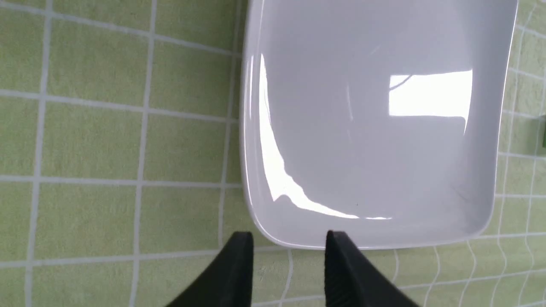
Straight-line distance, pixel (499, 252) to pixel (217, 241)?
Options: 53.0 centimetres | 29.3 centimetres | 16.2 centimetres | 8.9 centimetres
29.3 centimetres
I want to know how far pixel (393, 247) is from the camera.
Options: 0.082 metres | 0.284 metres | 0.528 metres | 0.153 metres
0.284 metres
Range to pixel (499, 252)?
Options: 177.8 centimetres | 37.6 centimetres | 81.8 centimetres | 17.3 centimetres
37.6 centimetres
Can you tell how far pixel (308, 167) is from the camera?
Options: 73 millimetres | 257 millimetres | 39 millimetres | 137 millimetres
257 millimetres
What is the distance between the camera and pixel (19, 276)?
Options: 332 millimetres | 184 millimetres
184 millimetres
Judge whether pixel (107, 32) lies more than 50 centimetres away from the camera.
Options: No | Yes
No
